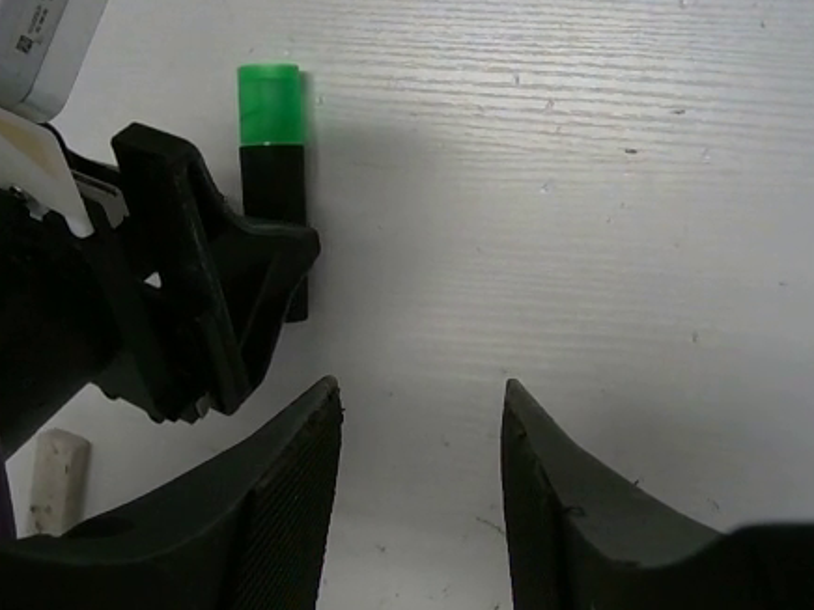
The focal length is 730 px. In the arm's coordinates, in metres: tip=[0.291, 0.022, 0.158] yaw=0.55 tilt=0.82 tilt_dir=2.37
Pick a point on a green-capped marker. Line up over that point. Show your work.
Green-capped marker: at (273, 97)
Where the gripper would land: (529, 318)
Gap right in the image ≈ -0.102 m
Gap up in the image ≈ 0.086 m
Image right, in the arm's axes = (cos(yaw), sin(yaw)) = (cos(0.55), sin(0.55)) = (0.853, 0.523)
Image up, in the arm's axes = (-sin(yaw), cos(yaw)) = (-0.523, 0.853)
Move = gap right * image right + gap up * image up = -0.102 * (0.853, 0.523) + 0.086 * (-0.523, 0.853) = (-0.132, 0.020) m
New position = tip + move = (0.291, 0.022) + (-0.132, 0.020) = (0.159, 0.042) m
Distance to move = sqrt((-0.132)^2 + 0.020^2) = 0.134 m
Already lined up (within 0.02 m)? 0.134 >= 0.02, so no
